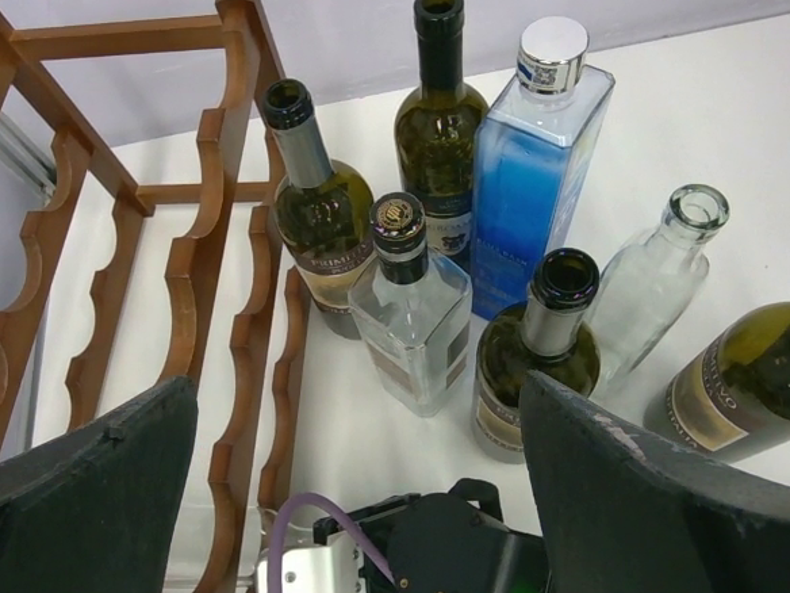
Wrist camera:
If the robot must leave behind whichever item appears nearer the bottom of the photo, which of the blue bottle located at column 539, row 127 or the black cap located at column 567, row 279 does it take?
The blue bottle

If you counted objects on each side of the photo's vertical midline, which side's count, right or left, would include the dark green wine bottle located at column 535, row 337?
Right

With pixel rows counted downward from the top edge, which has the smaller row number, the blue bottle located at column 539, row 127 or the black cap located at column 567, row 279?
The blue bottle

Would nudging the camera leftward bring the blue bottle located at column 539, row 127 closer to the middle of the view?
No

